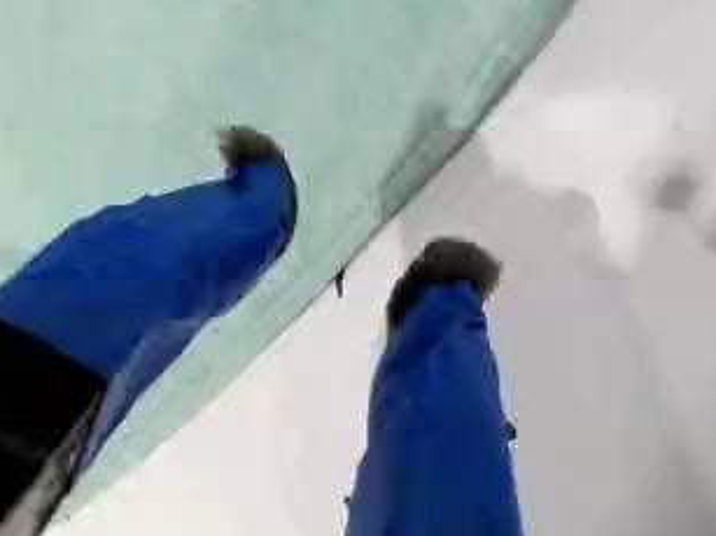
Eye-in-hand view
Input: If I'm looking through this camera, how far away is the point at (710, 71), in centimeters?
Output: 16.2
Input: I'm trying to figure out how much farther back the point at (316, 397) is than the point at (700, 511). Any idea, in centimeters?
Output: 3.8
Input: Depth to the point at (696, 325), please. (Unit: centimeters)
Output: 16.3
Input: Where along the depth axis is the point at (661, 469), counting from the camera, in centimeters?
Output: 16.6
